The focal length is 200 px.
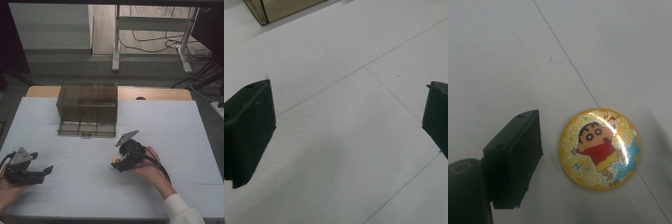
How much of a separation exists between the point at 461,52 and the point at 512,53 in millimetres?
35

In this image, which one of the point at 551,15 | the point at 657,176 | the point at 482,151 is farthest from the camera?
the point at 551,15

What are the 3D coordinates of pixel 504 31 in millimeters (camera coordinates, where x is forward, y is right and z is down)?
(146, -37, -56)

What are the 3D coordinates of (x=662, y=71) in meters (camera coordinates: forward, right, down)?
(0.120, 0.064, -0.026)

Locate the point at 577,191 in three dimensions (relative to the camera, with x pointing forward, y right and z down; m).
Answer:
(0.108, 0.010, 0.043)

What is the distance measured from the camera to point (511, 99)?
0.427 feet

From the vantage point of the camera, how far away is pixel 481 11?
0.154 meters

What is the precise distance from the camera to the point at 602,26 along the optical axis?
0.447ft

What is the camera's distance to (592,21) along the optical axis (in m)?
0.139

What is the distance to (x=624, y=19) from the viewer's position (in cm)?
13.5

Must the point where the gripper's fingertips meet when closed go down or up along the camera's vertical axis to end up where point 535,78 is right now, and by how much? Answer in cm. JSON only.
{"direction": "up", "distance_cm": 2.7}

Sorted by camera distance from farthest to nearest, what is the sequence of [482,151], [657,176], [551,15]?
1. [551,15]
2. [482,151]
3. [657,176]

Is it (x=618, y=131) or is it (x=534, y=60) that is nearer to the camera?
(x=618, y=131)

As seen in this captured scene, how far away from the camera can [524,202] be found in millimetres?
111

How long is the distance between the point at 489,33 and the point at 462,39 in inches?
0.73

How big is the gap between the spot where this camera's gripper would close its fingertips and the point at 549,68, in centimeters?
5.2

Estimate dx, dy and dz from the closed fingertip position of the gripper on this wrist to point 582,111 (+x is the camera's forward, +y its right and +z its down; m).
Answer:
(0.006, -0.012, -0.007)

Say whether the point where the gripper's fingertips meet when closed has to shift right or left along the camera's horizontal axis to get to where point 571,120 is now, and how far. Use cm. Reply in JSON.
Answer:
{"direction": "left", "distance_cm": 1.9}

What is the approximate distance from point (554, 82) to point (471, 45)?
0.064 m

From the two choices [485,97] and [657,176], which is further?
[485,97]

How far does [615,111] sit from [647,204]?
2.06 inches

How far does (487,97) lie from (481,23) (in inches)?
2.23

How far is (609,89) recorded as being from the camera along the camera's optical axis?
0.122 metres

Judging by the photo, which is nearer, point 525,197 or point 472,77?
point 525,197

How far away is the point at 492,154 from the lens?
0.066m

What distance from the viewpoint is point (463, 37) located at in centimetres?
14.9

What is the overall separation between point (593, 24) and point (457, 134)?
0.362 feet
